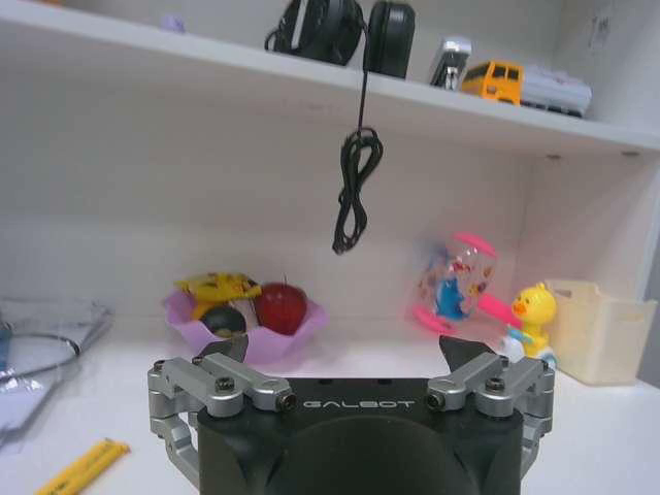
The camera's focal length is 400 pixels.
What distance separates point column 377, row 213 from the camera, in millimetres? Tell me briefly. Answer: 695 millimeters or so.
I'd like the distance from the camera to point column 420, row 273. Use millimetres. Tell me briefly. Answer: Roughly 742 millimeters.
i need the depth for point column 622, row 58
Use millimetres. Tell me briefly. Answer: Close to 616 millimeters.
What's the depth of point column 367, row 256 in this frame, in millimetres? Tell me briefly. Answer: About 705 millimeters from the camera.
Need depth of point column 123, row 296 from the camera. Use millimetres. Answer in a sentence. Answer: Its depth is about 603 millimeters.
How far off is point column 71, row 96 from whoever took this picture, in millimetres? Tell me briefly. Answer: Roughly 536 millimeters.
What is the distance between the camera and point column 62, row 250, in millimetres? Tell me briefly. Answer: Roughly 570 millimeters from the viewpoint.
